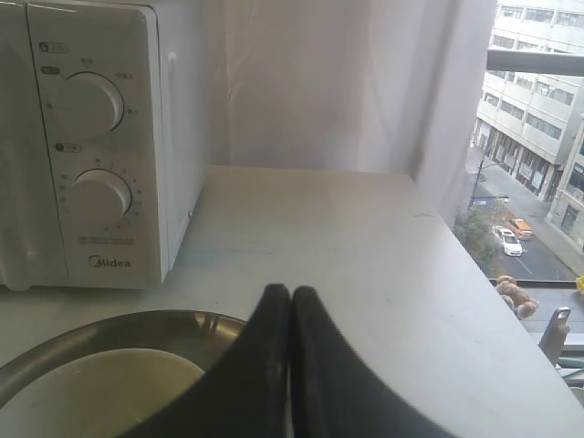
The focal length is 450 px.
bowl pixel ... (99, 392)
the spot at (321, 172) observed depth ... 76 cm
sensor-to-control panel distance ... 33 cm
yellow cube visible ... no
